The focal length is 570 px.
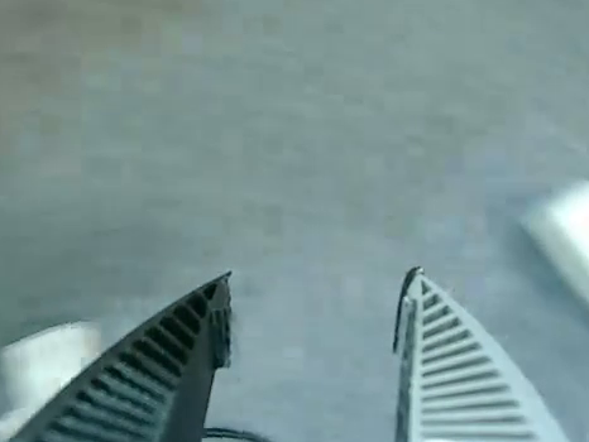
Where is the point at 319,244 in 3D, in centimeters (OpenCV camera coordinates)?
(1.0, 1.0, 24.2)

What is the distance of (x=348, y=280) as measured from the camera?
0.785 feet

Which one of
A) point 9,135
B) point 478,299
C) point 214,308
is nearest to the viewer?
point 214,308

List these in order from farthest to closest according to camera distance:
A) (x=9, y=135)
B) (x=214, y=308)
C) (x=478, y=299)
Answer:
(x=9, y=135)
(x=478, y=299)
(x=214, y=308)

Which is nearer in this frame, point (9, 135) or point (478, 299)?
point (478, 299)

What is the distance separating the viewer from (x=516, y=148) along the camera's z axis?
0.233 meters

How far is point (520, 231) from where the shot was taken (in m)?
0.230

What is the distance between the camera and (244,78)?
0.254 meters

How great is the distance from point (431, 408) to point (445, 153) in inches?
6.45

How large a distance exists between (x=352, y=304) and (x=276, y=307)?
0.032m

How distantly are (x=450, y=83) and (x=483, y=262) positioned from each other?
74 millimetres

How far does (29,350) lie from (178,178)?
105 mm

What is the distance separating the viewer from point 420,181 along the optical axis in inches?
9.36

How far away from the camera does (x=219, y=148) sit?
0.830 feet

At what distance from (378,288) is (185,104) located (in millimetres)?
119

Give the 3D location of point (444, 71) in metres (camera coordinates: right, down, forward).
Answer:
(0.062, -0.062, 0.240)

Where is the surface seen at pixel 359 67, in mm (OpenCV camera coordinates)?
(28, -66, 246)

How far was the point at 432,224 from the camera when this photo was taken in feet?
0.773

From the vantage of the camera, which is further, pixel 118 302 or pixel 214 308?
pixel 118 302

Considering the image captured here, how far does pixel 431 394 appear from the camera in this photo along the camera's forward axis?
9.1 centimetres

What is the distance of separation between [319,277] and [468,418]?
0.510 feet

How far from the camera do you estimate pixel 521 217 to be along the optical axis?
23.1 cm

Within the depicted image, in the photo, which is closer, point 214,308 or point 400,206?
point 214,308
